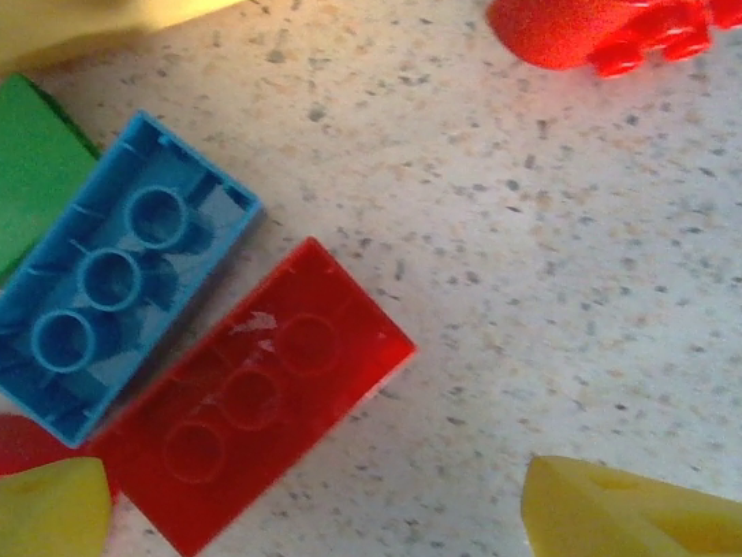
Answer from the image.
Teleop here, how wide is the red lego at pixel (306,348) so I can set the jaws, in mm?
30 mm
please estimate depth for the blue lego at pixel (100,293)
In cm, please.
11.0 cm
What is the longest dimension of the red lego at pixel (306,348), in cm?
6.3 cm
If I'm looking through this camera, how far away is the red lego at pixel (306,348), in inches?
4.3 in
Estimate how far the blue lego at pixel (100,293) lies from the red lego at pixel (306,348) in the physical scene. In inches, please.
1.7 in
